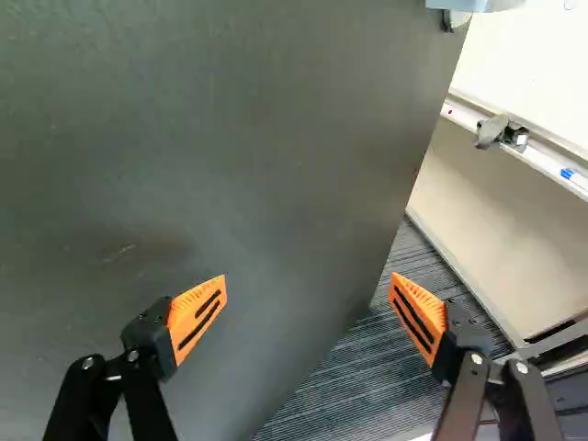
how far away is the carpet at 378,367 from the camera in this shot It's 81.8 cm away.
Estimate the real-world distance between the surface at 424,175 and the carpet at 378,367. ~98.8 cm
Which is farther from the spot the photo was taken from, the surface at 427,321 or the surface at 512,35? the surface at 512,35
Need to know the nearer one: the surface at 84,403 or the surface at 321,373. The closer one is the surface at 84,403.
